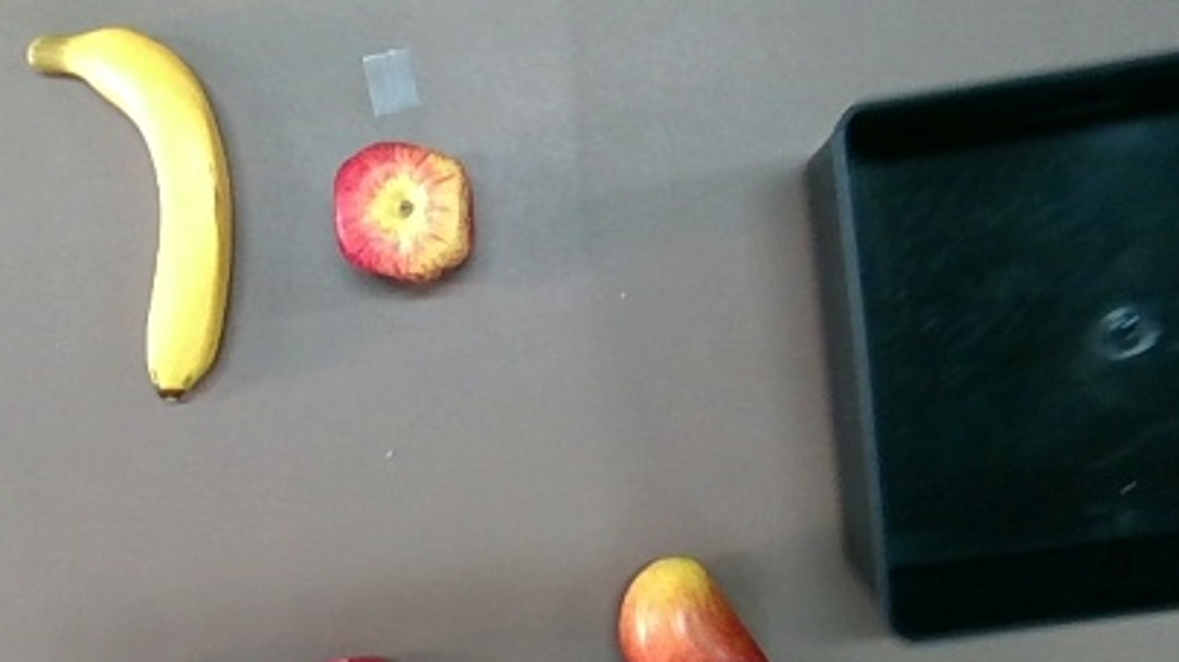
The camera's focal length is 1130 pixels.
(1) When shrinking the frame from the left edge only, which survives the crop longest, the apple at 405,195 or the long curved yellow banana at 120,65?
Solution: the apple
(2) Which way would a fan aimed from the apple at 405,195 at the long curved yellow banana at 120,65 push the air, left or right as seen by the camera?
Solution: left
